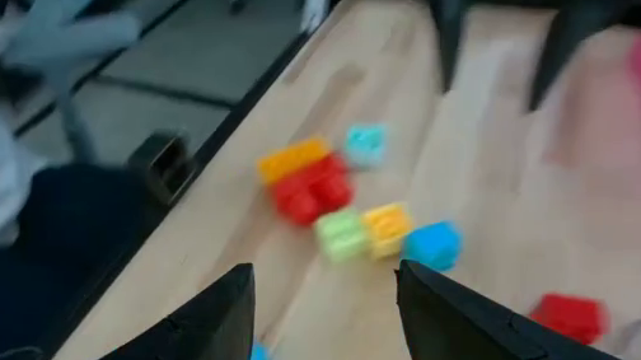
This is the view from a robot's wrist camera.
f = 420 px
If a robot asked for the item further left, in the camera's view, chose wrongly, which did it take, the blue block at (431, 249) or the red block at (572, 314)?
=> the red block
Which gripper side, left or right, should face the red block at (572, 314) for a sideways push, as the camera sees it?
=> right
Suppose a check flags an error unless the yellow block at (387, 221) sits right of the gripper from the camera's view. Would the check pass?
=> yes
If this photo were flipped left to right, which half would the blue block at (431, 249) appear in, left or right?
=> left
